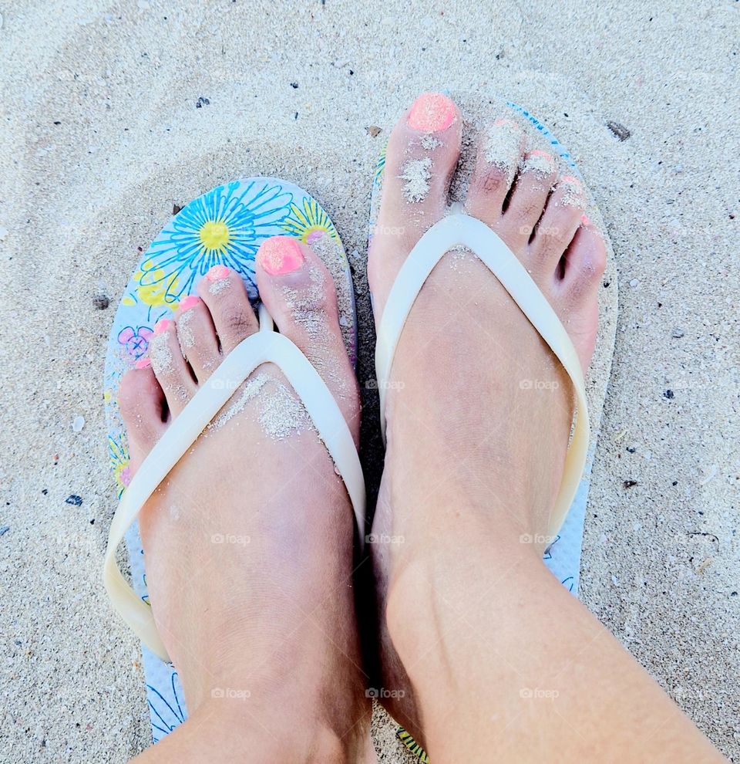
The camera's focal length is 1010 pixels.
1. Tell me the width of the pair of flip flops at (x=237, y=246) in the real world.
approximately 21.0 cm
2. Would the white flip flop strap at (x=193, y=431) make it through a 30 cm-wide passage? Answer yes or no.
yes
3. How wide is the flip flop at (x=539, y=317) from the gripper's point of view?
approximately 9.7 cm
